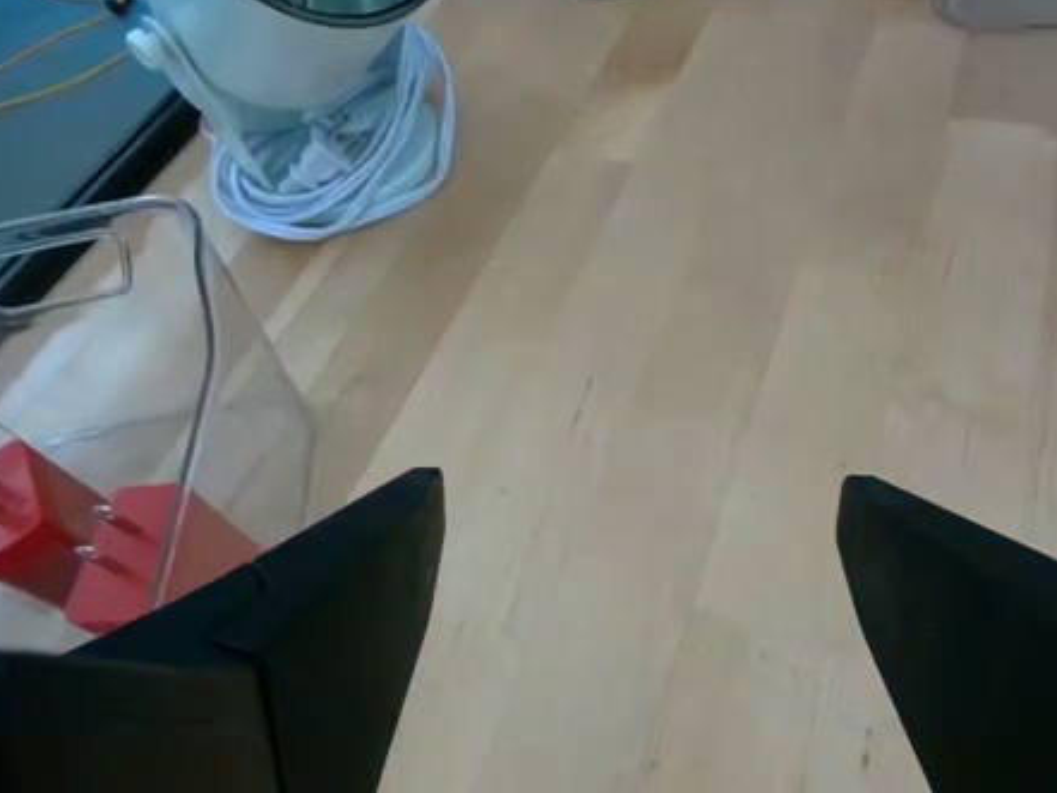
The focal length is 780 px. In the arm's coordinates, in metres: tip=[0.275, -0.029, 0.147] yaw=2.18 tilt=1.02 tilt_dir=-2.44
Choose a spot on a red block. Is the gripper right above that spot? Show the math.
Red block: at (22, 506)
Where the gripper would land: (676, 755)
Gap right in the picture ≈ -0.212 m
Gap up in the picture ≈ 0.071 m
Picture right, in the arm's axes = (cos(yaw), sin(yaw)) = (cos(2.18), sin(2.18)) = (-0.572, 0.820)
Picture up, in the arm's axes = (-sin(yaw), cos(yaw)) = (-0.820, -0.572)
Move = gap right × picture right + gap up × picture up = -0.212 × (-0.572, 0.820) + 0.071 × (-0.820, -0.572) = (0.063, -0.214) m
Target = tip + move = (0.275, -0.029) + (0.063, -0.214) = (0.338, -0.243) m
Length of the move = √(0.063² + (-0.214)²) = 0.223 m
Lined up (within 0.02 m)? 0.223 ≥ 0.02, so no
